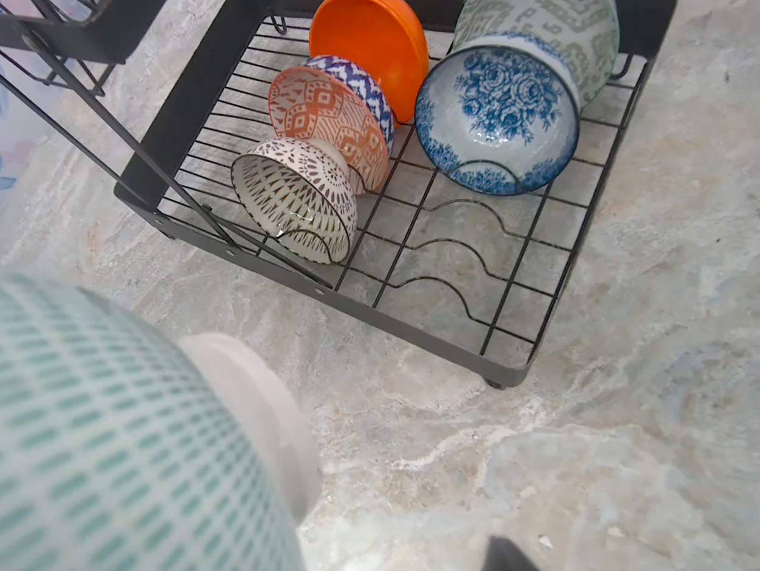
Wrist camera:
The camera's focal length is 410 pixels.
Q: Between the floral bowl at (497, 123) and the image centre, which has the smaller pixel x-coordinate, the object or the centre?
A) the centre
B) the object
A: A)
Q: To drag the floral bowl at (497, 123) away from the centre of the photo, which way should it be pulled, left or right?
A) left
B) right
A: B)
